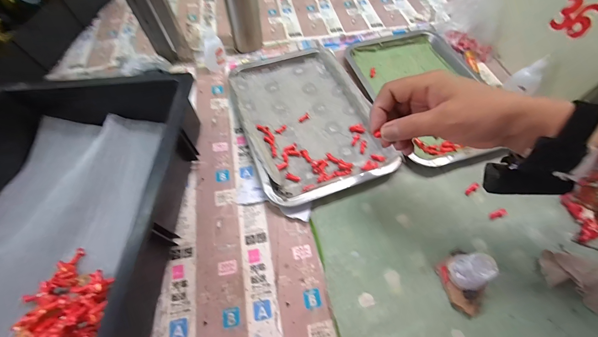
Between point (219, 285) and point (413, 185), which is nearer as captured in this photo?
point (219, 285)

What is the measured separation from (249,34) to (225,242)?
1.354ft

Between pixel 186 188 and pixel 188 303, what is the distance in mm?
154

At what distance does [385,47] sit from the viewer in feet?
1.766

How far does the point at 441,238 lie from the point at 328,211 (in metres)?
0.151

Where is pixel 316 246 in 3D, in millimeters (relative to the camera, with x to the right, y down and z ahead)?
(22, 102, 337)

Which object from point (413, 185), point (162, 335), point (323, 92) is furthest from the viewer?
point (323, 92)

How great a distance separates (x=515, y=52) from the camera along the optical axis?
470 millimetres

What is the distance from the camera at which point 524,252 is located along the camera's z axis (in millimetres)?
328

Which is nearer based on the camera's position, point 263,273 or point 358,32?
point 263,273

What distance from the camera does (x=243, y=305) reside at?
0.302 metres

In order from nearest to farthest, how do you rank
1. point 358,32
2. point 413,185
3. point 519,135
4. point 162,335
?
point 519,135 < point 162,335 < point 413,185 < point 358,32

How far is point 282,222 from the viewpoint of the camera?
0.354 metres

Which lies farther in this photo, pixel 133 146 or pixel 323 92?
pixel 323 92

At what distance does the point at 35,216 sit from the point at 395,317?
18.82 inches

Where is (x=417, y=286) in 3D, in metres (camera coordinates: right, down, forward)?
(0.143, 0.142, 0.310)

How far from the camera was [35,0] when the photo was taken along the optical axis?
19.83 inches

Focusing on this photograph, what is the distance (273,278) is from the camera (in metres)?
0.317

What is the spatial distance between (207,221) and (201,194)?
0.043 meters

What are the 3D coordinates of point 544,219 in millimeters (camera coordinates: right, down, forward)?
(331, 69, 347)

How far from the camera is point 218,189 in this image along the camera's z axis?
1.247ft

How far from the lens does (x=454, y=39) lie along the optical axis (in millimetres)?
523

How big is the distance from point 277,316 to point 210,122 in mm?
316
